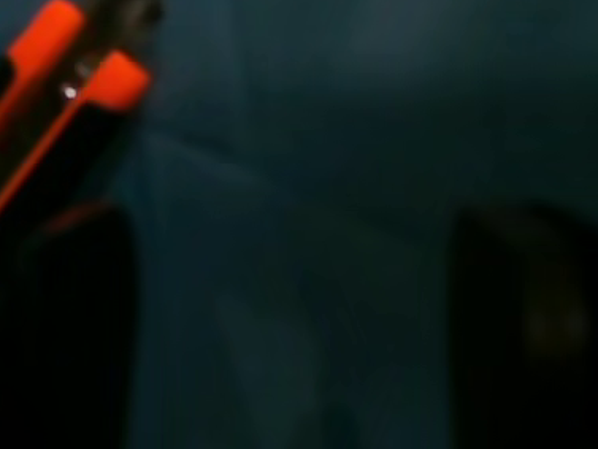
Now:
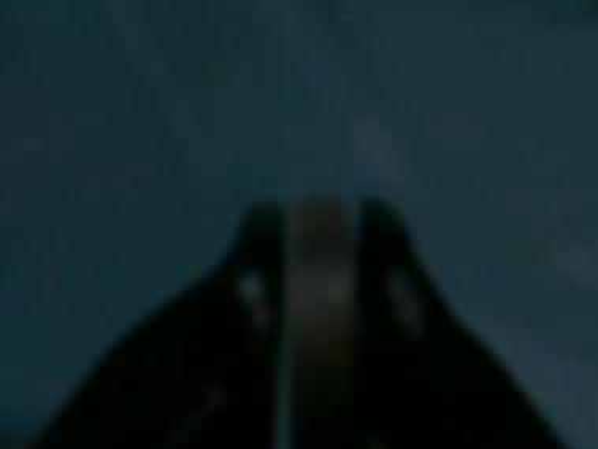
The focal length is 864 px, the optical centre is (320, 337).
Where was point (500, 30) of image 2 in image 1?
out of view
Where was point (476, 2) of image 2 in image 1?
out of view
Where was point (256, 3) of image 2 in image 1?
out of view
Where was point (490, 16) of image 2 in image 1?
out of view
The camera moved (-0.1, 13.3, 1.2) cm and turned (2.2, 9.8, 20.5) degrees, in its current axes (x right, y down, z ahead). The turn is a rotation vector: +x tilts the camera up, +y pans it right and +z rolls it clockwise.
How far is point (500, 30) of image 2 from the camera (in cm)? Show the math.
Match in image 1: out of view, so can't triangulate
Estimated depth: about 17.1 cm
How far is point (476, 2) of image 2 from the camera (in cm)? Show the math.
Match in image 1: out of view, so can't triangulate
Estimated depth: about 17.1 cm
